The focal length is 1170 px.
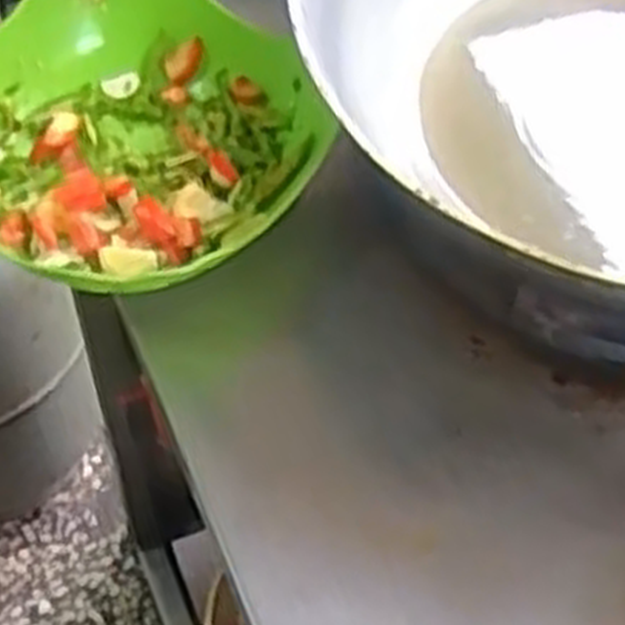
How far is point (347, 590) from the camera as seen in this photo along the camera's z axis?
0.54 metres

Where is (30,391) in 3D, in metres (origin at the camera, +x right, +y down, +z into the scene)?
(-0.258, 0.073, 1.079)

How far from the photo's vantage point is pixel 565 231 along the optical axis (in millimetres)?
603

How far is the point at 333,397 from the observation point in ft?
1.94

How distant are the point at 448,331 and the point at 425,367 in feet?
0.07

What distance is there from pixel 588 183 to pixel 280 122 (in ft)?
0.75

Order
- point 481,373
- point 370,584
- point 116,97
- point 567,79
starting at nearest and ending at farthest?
point 370,584, point 481,373, point 116,97, point 567,79

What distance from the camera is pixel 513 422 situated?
22.84 inches

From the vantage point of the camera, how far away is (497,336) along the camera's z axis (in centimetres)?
60.2

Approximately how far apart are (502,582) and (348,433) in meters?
0.10

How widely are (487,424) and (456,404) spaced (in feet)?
0.06

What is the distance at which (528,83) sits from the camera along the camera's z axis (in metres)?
0.76

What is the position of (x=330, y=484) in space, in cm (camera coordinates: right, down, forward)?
(0.9, 8.3, 56.7)

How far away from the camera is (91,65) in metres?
0.66

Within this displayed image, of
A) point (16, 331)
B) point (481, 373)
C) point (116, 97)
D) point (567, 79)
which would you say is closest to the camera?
point (481, 373)

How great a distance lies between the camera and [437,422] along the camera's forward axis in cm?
58.2

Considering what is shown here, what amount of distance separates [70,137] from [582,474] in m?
0.33

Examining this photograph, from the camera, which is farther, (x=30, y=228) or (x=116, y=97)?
(x=116, y=97)

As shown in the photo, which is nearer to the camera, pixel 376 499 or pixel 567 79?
pixel 376 499

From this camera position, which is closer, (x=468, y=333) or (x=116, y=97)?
(x=468, y=333)

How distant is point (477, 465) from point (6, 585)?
33.19 inches

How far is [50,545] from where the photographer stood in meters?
1.29

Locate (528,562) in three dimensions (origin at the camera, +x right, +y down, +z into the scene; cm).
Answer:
(10.1, 11.7, 54.3)
